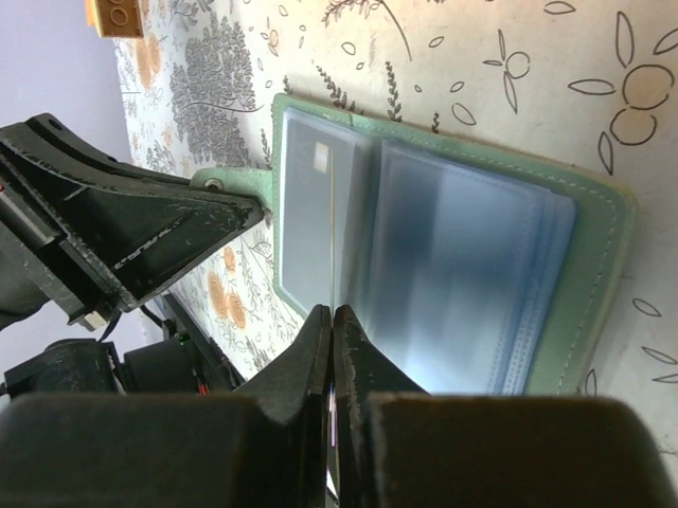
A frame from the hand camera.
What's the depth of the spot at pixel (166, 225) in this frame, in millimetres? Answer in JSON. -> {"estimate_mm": 227}
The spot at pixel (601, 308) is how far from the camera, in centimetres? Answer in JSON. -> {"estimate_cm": 10.9}
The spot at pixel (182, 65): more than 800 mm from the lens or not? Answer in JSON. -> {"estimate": false}
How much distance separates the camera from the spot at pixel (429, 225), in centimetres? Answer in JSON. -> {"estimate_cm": 14.4}
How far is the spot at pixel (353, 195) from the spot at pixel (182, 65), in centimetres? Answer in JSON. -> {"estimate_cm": 22.1}
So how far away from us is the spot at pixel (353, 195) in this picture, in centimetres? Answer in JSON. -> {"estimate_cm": 17.0}
